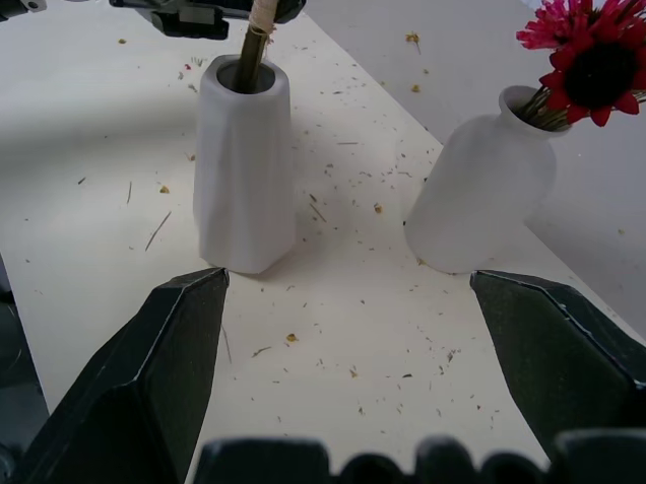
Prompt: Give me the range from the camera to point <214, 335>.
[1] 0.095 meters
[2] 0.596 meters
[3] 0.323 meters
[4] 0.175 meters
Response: 1

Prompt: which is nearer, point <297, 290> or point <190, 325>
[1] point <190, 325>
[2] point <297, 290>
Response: 1

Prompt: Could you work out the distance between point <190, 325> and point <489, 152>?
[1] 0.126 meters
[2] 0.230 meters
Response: 2

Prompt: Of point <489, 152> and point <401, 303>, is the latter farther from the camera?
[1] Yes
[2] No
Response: 1

